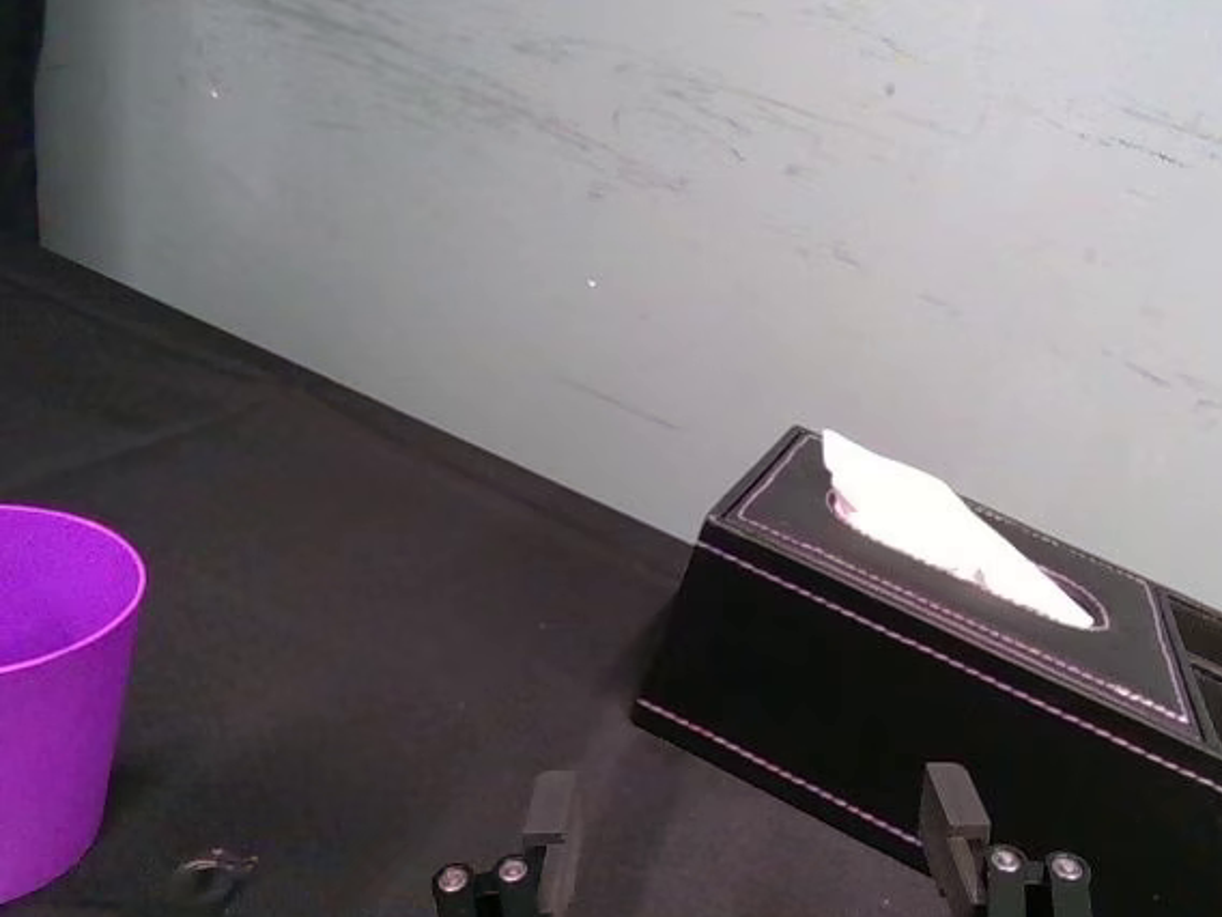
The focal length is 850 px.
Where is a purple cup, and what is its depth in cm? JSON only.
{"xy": [52, 687], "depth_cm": 17.4}
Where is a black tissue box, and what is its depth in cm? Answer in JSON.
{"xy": [990, 651], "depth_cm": 26.7}
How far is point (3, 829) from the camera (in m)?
0.189
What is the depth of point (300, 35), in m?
0.706
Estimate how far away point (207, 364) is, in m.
0.463
